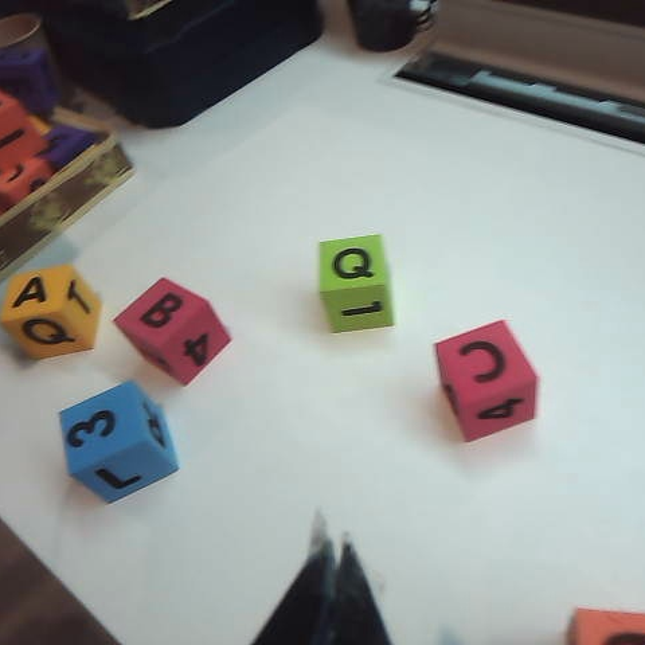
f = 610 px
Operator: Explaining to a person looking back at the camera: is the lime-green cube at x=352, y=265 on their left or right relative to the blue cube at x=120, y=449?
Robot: left
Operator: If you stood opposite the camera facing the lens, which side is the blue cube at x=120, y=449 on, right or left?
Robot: right
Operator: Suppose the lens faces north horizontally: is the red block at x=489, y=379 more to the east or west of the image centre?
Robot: east
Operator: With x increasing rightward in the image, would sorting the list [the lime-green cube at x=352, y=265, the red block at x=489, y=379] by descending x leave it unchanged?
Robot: no
